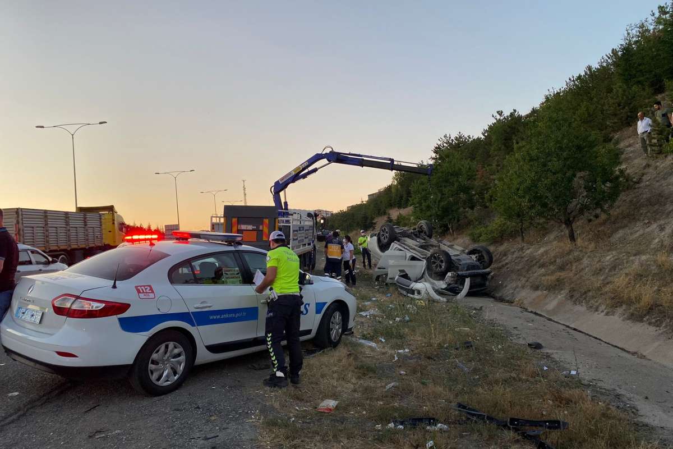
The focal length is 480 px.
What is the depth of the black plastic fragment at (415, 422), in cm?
417.6
